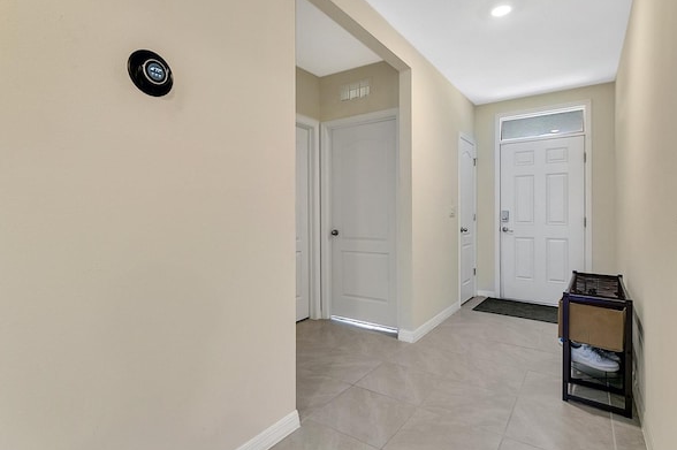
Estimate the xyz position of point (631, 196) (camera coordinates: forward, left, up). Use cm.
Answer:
(243, -201, 20)

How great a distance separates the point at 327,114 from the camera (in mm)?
3776

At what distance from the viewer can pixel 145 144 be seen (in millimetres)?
1278

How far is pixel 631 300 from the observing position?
2.05m

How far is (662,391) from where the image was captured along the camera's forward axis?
4.80 feet

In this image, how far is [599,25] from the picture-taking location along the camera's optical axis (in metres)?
2.67

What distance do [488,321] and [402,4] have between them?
9.69 feet

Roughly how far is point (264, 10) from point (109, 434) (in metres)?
1.78

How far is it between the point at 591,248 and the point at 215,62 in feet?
13.9

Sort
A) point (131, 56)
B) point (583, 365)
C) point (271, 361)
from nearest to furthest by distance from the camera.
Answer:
point (131, 56), point (271, 361), point (583, 365)

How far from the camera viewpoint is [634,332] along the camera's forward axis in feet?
7.23

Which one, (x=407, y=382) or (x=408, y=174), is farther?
(x=408, y=174)

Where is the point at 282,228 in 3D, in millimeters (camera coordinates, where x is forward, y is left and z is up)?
(1809, 273, -16)

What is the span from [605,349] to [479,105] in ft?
11.3

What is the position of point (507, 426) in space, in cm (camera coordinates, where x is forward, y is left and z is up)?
(189, -89, -105)

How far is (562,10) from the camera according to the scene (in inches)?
97.8

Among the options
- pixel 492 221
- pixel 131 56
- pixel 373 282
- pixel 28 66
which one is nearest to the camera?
pixel 28 66

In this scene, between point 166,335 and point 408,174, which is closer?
point 166,335

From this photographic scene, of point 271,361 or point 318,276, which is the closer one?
point 271,361

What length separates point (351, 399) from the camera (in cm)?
220

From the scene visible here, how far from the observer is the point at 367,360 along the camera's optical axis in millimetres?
2755

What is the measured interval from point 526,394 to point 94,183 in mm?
2483

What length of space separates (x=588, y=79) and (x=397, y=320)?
3.22 m
